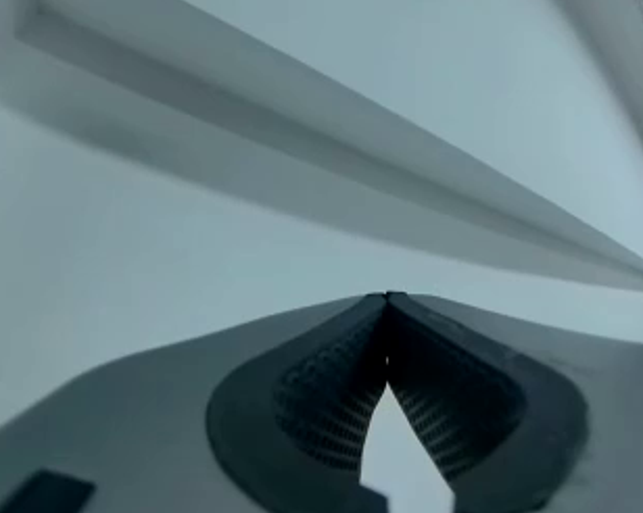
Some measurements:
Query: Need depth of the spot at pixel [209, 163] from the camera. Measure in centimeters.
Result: about 42.7 cm
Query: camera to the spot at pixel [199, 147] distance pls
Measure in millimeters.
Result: about 418 mm
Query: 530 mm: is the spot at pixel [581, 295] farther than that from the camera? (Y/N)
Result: Y
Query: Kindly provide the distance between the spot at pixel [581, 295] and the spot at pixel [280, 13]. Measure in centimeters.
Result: about 138.2 cm
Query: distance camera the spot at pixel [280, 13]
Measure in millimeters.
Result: about 301 mm
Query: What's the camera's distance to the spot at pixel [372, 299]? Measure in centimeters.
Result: about 11.1 cm
